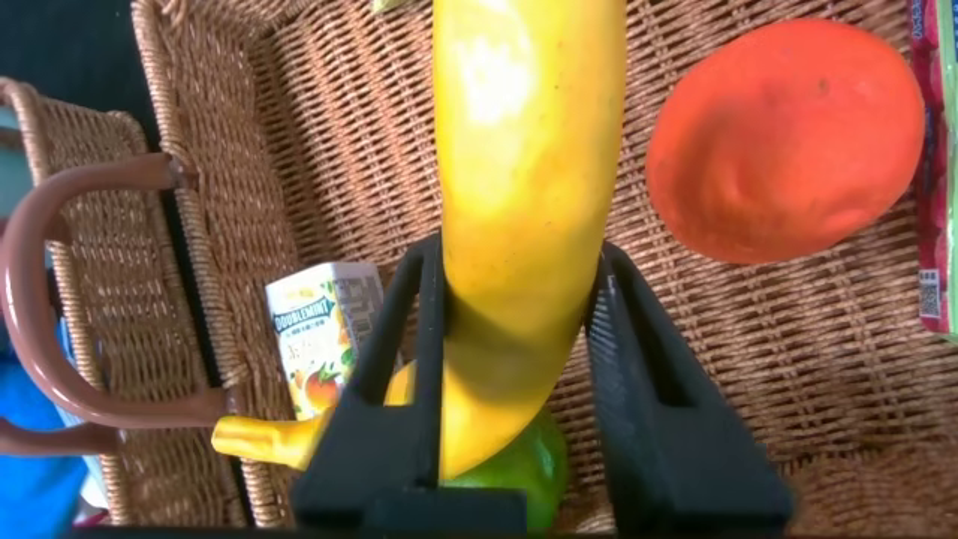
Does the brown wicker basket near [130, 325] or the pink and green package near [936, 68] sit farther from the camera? The brown wicker basket.
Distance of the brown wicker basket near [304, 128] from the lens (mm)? Roughly 266 mm.
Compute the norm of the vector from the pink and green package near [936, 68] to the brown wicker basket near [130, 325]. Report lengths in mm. Roughly 369 mm.
